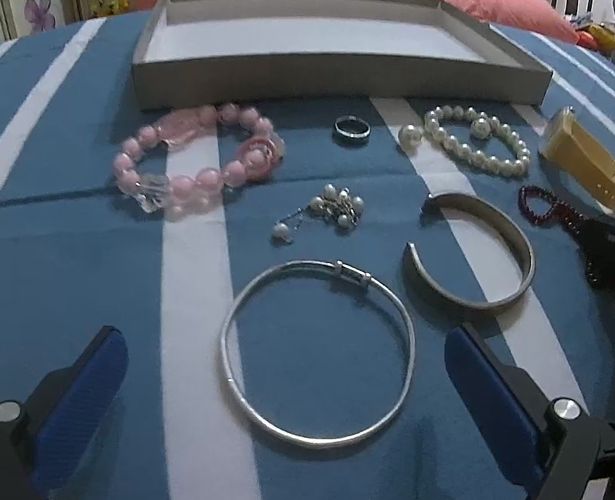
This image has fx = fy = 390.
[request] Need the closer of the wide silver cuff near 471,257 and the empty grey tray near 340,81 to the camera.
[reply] That's the wide silver cuff.
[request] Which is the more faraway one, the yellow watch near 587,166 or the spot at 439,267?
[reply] That would be the yellow watch near 587,166.
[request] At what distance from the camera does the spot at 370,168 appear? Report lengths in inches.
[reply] It's about 7.9 inches away.
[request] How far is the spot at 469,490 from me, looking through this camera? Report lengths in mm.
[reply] Depth: 103 millimetres.
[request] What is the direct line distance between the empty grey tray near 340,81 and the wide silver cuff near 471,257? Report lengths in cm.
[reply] approx 14.1 centimetres
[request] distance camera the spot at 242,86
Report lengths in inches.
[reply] About 8.7 inches.
